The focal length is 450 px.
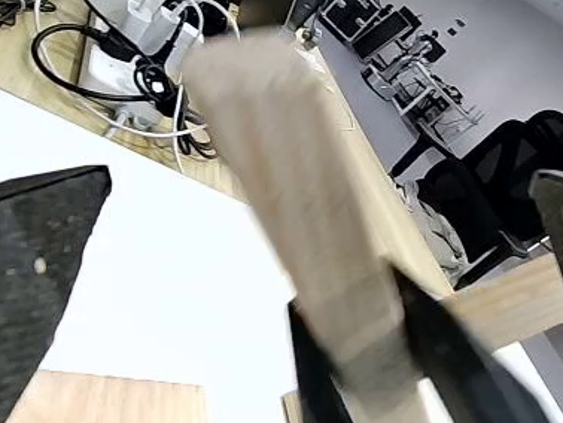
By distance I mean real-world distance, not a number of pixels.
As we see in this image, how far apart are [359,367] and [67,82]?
44.6 cm

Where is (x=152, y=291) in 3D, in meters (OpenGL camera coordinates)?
(-0.100, -0.061, -0.374)

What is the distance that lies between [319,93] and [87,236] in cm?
5.1

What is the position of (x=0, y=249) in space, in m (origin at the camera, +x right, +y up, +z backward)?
(-0.038, -0.005, -0.067)

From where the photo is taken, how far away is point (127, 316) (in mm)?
345

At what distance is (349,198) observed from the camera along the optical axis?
0.316 feet

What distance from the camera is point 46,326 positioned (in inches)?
3.02

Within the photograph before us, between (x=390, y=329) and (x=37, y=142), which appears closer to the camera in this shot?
(x=390, y=329)

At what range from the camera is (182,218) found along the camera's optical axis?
17.94 inches

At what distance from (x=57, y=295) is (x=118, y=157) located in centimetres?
39.3

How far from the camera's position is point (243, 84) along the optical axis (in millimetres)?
87

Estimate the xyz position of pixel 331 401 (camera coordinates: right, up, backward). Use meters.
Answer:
(0.012, -0.043, -0.106)

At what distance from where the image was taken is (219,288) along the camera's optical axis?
428 millimetres

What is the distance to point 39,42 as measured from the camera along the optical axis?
1.528 ft

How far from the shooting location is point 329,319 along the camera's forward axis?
10.9 centimetres

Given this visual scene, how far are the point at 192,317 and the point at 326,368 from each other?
0.290 metres

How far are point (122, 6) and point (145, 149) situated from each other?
0.164 m

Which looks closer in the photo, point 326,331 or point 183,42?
point 326,331

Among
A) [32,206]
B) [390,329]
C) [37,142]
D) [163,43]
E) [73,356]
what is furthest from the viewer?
[163,43]

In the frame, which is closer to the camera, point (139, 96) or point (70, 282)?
point (70, 282)

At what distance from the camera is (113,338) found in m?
0.327

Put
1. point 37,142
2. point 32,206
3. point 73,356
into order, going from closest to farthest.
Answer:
point 32,206
point 73,356
point 37,142
